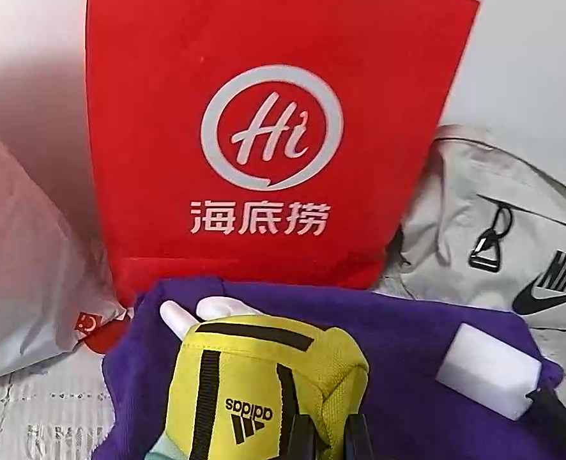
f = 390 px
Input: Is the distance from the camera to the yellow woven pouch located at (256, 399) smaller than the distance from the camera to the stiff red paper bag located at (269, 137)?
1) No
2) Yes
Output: 2) Yes
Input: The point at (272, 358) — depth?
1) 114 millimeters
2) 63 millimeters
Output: 1) 114 millimeters
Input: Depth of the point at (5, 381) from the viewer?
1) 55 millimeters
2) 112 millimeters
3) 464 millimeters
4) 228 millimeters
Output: 4) 228 millimeters
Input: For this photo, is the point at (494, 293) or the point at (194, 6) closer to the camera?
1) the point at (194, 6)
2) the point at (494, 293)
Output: 1) the point at (194, 6)
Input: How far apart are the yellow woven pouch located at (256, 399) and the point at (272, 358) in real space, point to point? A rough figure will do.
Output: 14 millimeters
